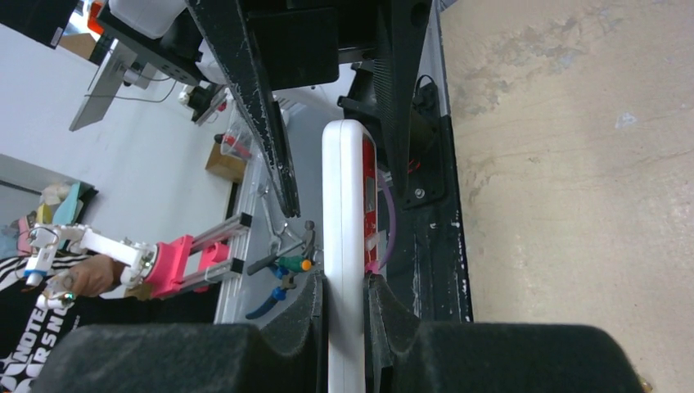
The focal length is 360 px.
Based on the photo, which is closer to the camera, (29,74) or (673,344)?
(673,344)

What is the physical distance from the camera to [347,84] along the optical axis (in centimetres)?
42.2

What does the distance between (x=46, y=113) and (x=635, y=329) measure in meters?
2.77

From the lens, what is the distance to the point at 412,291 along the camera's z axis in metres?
0.44

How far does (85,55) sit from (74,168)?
773 millimetres

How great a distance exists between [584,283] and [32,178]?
2.71 m

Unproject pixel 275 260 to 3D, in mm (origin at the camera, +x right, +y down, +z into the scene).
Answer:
(-142, 107, 643)

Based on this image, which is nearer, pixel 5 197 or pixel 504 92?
pixel 504 92

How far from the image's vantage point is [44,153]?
2.02m

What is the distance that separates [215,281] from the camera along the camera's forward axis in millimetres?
801

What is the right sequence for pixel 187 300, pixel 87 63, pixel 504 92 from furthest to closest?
pixel 87 63 → pixel 187 300 → pixel 504 92

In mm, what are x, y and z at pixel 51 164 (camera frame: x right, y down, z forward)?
(-1748, -211, 2027)

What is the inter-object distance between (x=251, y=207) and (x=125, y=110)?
2.15 meters

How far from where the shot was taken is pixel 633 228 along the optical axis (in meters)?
0.30

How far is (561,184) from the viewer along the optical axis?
0.36m

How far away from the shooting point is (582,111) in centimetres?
37.1

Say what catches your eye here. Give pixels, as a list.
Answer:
- black shirt [37, 364]

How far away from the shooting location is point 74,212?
1.98 m
